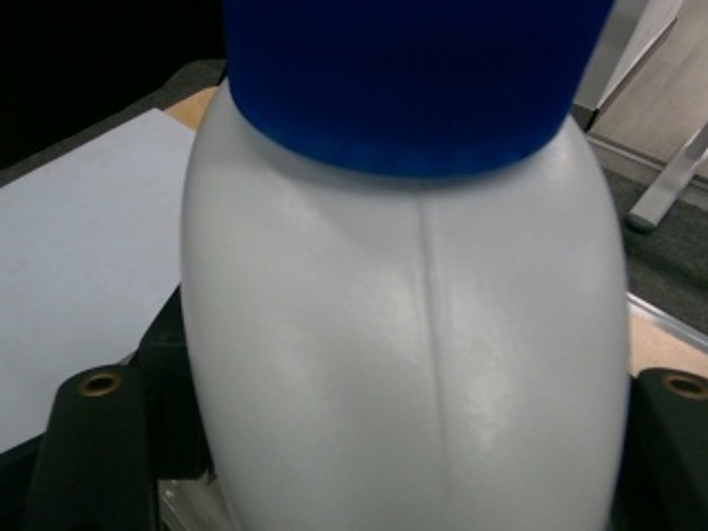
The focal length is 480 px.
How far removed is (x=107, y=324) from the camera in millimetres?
296

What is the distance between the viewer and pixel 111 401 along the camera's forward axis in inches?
2.62

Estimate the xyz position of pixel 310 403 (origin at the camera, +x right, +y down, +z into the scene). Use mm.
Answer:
(-5, 17, 60)

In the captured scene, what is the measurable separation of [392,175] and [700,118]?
1903mm

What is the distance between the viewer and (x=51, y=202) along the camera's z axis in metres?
0.359

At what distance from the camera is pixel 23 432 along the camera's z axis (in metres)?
0.250

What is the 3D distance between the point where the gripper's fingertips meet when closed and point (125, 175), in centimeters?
33.8

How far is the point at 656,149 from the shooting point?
1.478 meters

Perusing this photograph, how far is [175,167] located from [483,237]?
14.67 inches

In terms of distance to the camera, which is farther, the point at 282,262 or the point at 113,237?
the point at 113,237

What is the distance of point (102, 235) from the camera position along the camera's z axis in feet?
1.118

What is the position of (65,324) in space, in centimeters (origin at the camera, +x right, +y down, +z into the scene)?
(-18.6, 3.8, 29.3)

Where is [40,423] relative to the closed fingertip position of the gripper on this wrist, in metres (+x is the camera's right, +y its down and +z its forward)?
(-0.175, 0.080, 0.141)

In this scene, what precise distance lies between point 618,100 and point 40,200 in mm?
1750

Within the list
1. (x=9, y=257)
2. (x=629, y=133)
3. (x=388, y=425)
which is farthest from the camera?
(x=629, y=133)

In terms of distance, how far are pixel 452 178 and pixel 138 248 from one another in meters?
0.314

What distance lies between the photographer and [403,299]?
0.209 feet

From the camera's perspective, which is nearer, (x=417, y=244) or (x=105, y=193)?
(x=417, y=244)

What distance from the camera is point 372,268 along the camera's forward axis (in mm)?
65

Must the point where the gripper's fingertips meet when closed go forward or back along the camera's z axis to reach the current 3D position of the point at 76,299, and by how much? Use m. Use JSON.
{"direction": "forward", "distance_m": 0.193}

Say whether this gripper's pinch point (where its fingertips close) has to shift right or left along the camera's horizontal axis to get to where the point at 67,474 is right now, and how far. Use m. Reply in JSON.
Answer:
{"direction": "left", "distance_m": 0.034}

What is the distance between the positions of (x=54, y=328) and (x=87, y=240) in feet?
0.246

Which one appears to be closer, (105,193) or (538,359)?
(538,359)

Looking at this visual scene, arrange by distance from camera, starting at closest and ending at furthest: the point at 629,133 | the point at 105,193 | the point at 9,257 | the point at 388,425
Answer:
the point at 388,425, the point at 9,257, the point at 105,193, the point at 629,133

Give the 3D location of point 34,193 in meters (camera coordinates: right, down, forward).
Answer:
(-0.256, -0.058, 0.363)

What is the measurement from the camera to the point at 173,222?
1.160ft
